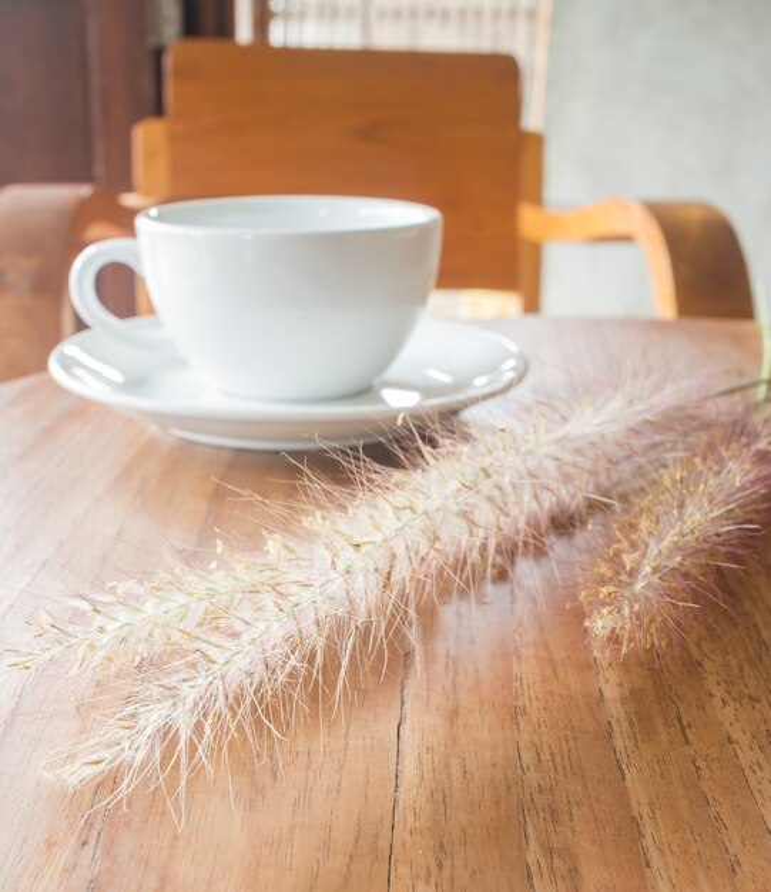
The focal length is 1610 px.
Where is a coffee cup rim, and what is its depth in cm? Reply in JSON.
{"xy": [241, 200], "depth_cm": 57.2}
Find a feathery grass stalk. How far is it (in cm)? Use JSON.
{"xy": [347, 580], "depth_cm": 39.5}
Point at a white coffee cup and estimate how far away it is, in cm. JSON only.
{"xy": [275, 287], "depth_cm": 49.6}
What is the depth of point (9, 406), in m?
0.562
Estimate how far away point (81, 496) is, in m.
0.480
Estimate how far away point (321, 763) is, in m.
0.362
